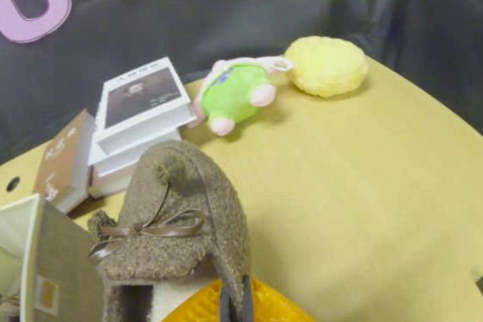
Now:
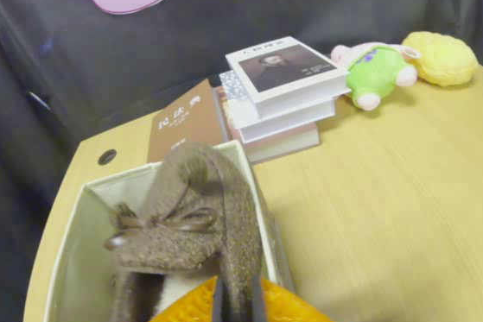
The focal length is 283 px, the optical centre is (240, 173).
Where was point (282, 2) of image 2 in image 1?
[169, 18]
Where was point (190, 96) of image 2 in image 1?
[69, 127]
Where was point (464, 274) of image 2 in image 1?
hidden
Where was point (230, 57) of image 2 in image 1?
[107, 85]
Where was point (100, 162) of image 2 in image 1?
[7, 189]
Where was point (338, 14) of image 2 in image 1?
[233, 23]
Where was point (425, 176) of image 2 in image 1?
[270, 206]
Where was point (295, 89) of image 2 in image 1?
[139, 122]
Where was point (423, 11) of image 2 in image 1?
[328, 11]
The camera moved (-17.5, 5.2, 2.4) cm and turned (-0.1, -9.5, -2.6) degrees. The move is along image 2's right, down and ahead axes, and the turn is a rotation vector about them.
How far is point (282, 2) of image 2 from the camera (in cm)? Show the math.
Match in image 1: (169, 18)
Lens distortion: too large to triangulate
Estimated depth ≈ 63.5 cm
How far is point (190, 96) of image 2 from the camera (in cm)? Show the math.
Match in image 1: (69, 127)
Lens distortion: too large to triangulate
Estimated depth ≈ 58.7 cm
